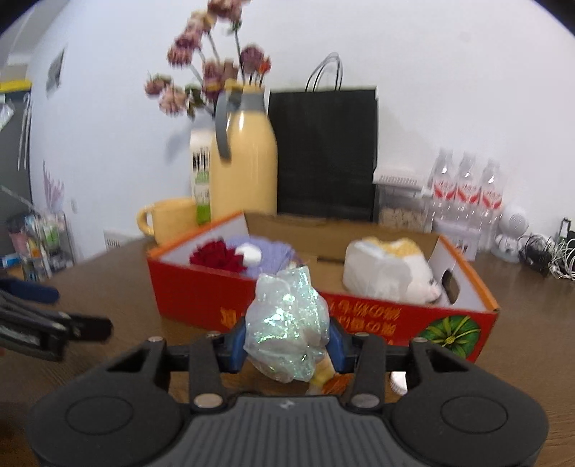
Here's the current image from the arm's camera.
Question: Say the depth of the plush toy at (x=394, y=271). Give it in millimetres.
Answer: The depth is 262mm.

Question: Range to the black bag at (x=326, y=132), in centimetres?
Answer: Maybe 51.7cm.

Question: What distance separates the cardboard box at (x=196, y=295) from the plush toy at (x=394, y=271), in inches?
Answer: Straight line: 7.8in.

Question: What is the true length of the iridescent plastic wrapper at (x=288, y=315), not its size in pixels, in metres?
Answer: I make the iridescent plastic wrapper at (x=288, y=315) about 0.058m.

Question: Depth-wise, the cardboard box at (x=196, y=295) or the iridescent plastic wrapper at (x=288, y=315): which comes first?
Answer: The iridescent plastic wrapper, by the look of it.

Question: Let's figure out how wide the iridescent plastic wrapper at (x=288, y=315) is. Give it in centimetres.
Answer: I'd put it at 3.8cm.

